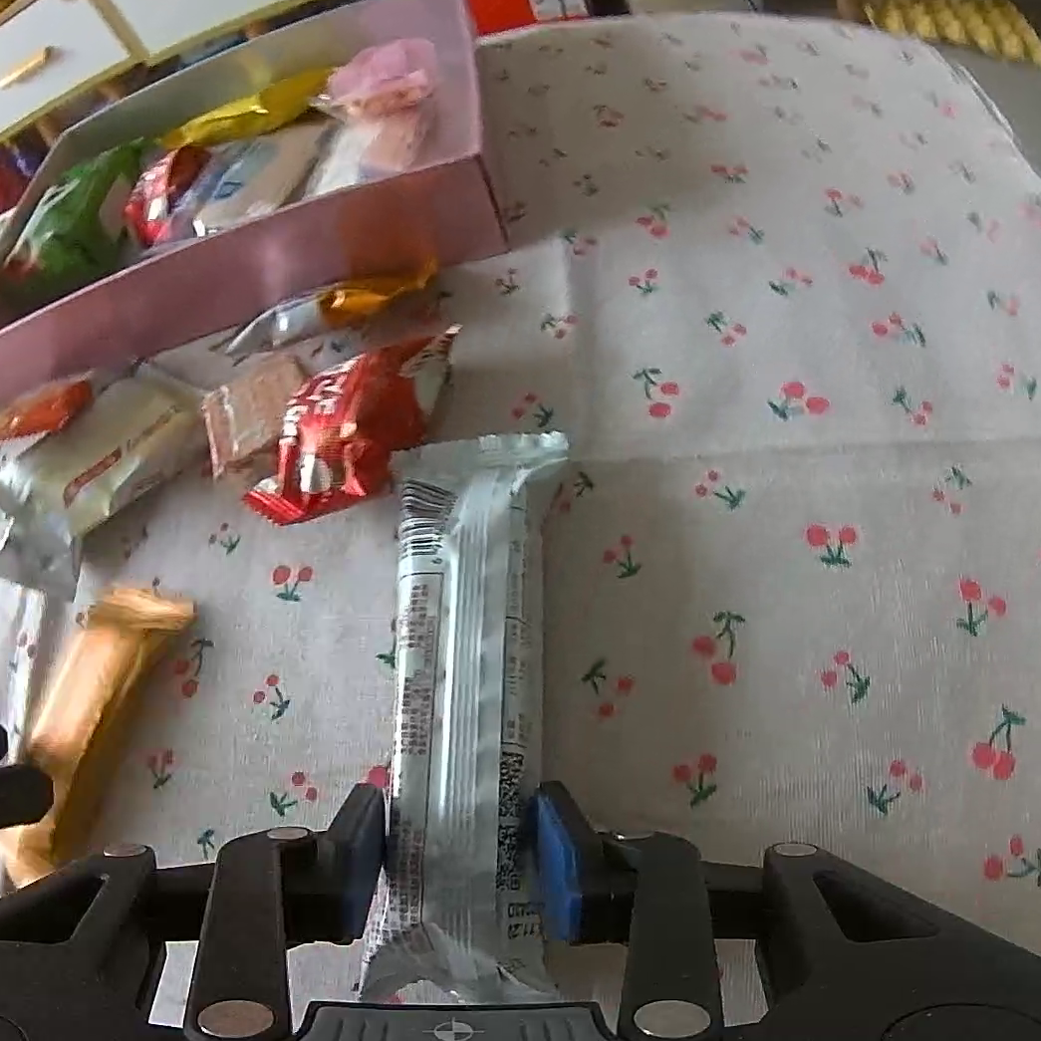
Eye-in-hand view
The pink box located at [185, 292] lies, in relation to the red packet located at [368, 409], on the left side of it in the image.
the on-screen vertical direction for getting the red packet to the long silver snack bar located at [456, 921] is down
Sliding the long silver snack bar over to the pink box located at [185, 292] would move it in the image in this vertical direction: up.
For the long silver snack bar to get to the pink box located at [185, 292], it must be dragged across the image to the left.
